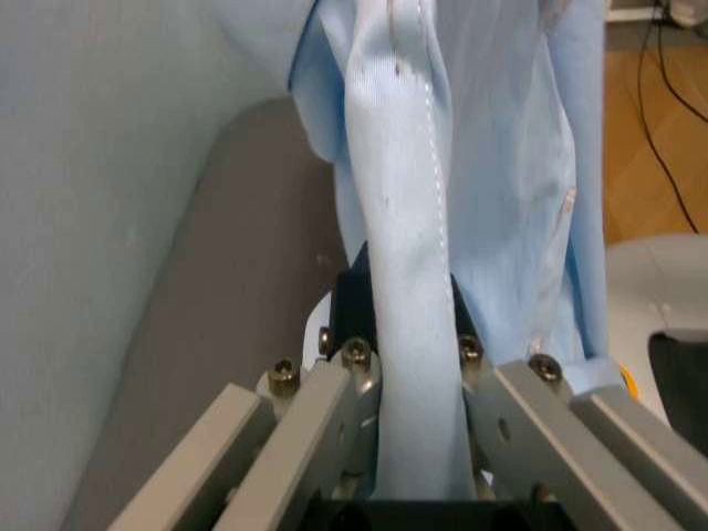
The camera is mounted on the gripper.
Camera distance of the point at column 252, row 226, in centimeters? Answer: 58.2 centimeters from the camera.
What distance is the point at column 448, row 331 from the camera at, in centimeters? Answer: 9.9 centimeters from the camera.
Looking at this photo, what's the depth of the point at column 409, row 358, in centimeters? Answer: Close to 9.7 centimeters.
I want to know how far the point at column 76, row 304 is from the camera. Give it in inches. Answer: It's roughly 17.0 inches from the lens.
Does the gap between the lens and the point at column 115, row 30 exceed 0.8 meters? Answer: No
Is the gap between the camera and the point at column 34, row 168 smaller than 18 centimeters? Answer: No
